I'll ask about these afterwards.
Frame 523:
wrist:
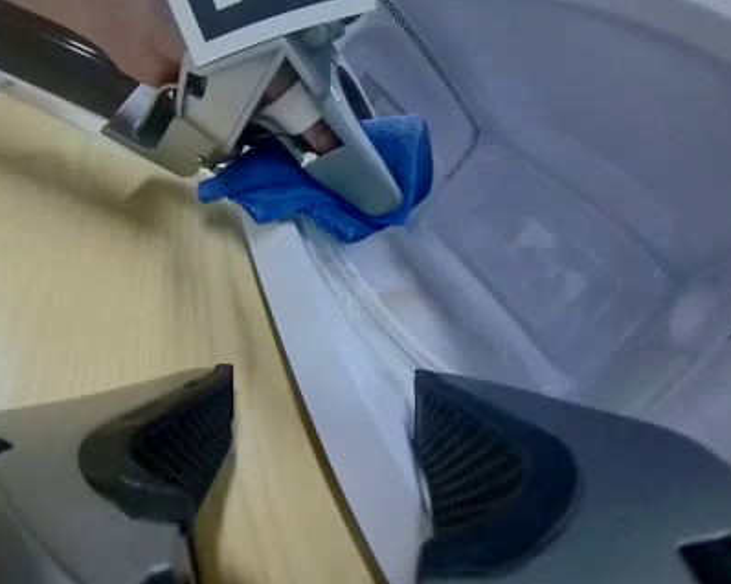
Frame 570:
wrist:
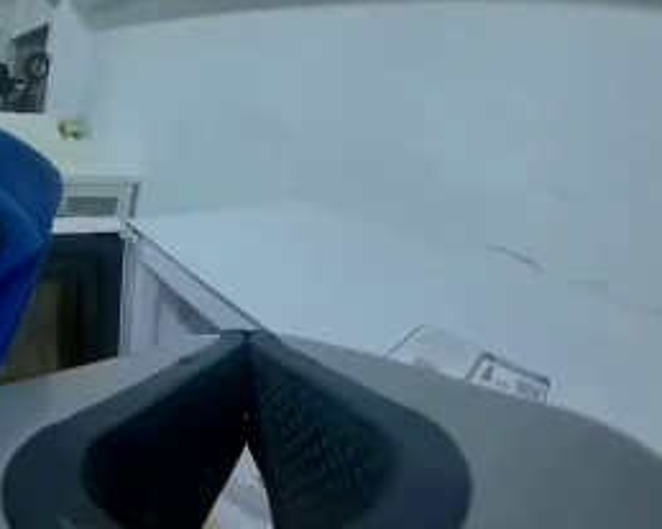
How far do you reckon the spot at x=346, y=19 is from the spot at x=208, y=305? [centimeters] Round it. They're about 60cm apart.
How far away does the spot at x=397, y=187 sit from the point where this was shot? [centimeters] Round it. About 63cm.
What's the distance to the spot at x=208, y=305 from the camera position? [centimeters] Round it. It's 29cm away.
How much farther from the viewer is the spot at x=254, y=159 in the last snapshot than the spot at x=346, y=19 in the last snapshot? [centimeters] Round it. Just about 22cm.
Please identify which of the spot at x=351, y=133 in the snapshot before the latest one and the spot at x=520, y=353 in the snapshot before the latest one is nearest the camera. I'd say the spot at x=351, y=133 in the snapshot before the latest one.
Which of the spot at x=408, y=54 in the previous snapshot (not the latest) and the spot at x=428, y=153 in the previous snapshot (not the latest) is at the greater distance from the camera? The spot at x=408, y=54 in the previous snapshot (not the latest) is the more distant one.
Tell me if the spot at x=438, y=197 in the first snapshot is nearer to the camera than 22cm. No.
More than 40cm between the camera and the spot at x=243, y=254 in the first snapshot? No.
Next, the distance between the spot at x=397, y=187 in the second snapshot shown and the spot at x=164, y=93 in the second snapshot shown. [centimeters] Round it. It comes to 90cm.
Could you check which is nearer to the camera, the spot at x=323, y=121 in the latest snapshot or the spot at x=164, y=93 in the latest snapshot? The spot at x=323, y=121 in the latest snapshot is nearer.
